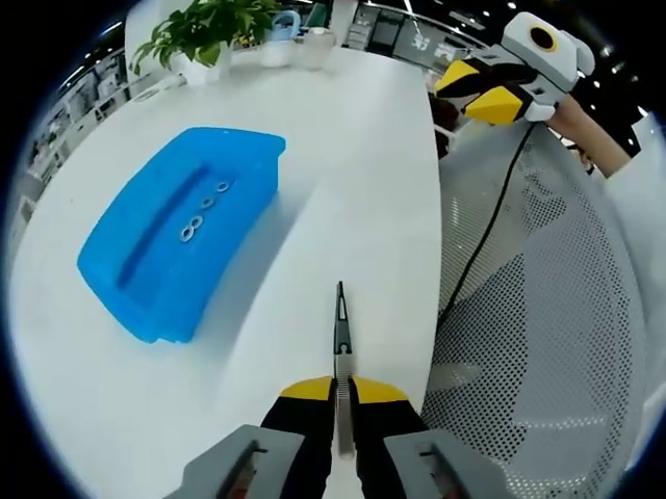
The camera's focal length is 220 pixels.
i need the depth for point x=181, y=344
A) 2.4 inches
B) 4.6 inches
B
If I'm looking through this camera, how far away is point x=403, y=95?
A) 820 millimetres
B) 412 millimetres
B
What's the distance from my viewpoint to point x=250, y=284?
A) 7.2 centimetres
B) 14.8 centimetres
B
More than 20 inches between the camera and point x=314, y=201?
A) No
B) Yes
A
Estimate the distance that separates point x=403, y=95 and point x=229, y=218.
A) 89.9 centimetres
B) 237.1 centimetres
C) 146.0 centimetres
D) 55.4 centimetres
D
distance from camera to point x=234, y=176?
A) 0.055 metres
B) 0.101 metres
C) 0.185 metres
C
